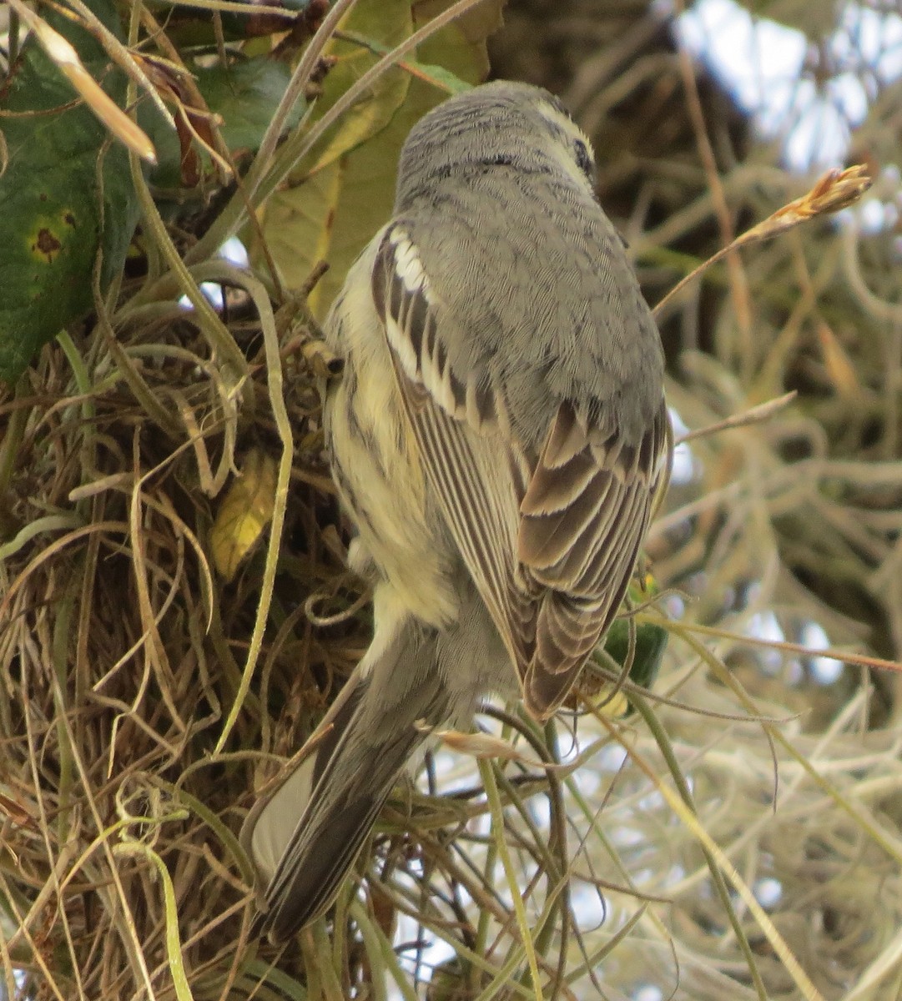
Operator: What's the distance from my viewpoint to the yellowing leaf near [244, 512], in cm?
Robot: Roughly 28.6 centimeters.
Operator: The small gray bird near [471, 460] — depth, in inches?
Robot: Somewhere near 11.7 inches.
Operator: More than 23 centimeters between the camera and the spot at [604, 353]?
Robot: Yes.
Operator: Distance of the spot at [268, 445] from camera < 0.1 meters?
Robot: No.
